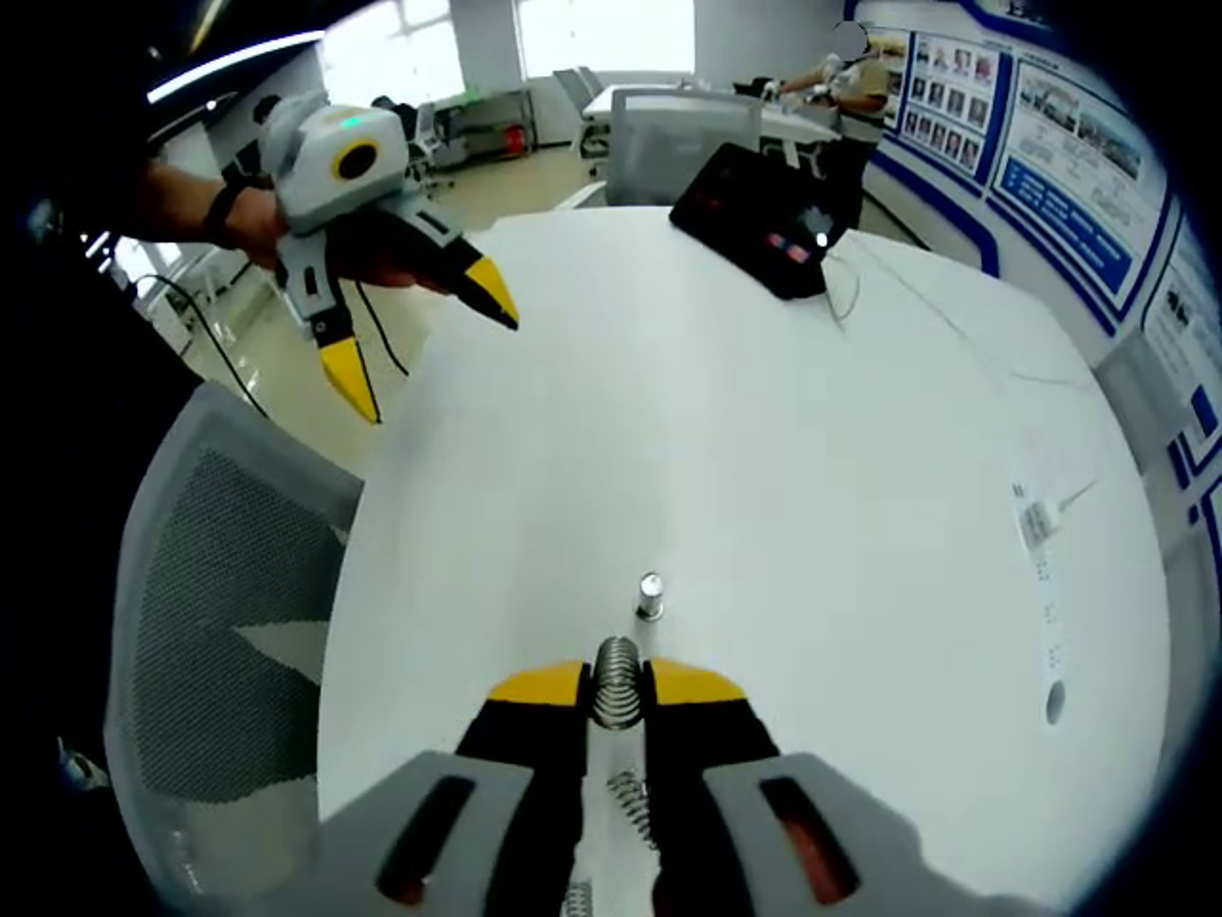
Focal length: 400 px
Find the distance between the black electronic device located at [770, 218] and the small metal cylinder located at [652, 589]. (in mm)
~418 millimetres.
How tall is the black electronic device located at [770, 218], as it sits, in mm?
~104 millimetres.
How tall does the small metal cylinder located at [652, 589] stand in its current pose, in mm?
~57 millimetres.
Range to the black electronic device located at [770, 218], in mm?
~364 millimetres.
